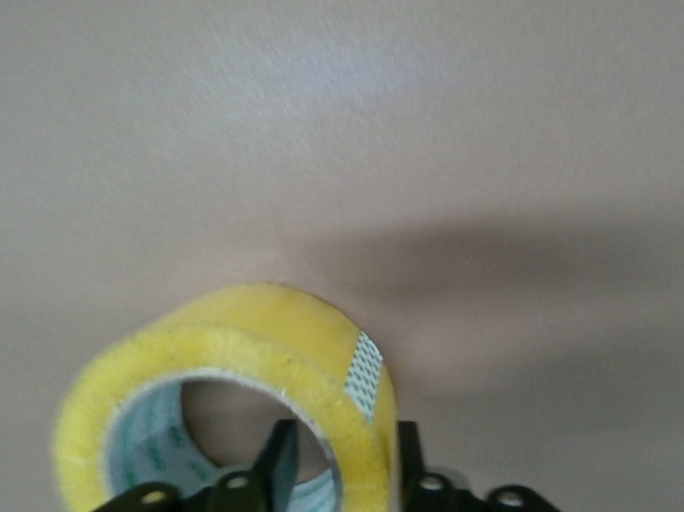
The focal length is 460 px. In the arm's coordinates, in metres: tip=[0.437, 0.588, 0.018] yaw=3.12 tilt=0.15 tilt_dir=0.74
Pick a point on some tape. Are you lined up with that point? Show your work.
Tape: pixel (275, 340)
Spot straight below the gripper: (348, 448)
Gap right in the image: about -0.016 m
Gap up in the image: about 0.049 m
Image right, in the arm's axes = (cos(yaw), sin(yaw)) = (cos(3.12), sin(3.12)) = (-1.000, 0.022)
Image up, in the arm's axes = (-sin(yaw), cos(yaw)) = (-0.022, -1.000)
Move = gap right * image right + gap up * image up = -0.016 * (-1.000, 0.022) + 0.049 * (-0.022, -1.000) = (0.015, -0.049) m
Target = tip + move = (0.437, 0.588) + (0.015, -0.049) = (0.452, 0.539) m
Length of the move = sqrt(0.015^2 + (-0.049)^2) = 0.051 m
Lined up (within 0.02 m)? 0.051 >= 0.02, so no
